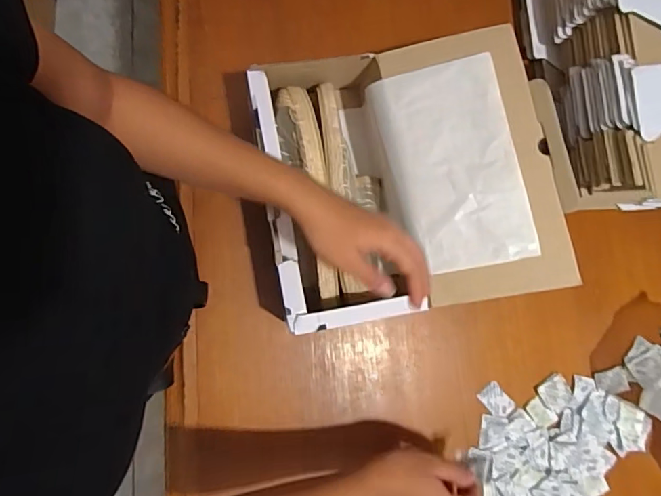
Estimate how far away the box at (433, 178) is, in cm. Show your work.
Endpoints: (267, 213), (551, 161)
Physical size ≈ 32.5 cm
Apparent size = sqrt((551 - 267)^2 + (213 - 161)^2) = 289 px
Focal length ≈ 480 px
Distance from the camera = focal length * physical size / apparent size = 480 * 32.5 / 289 = 54.0 cm
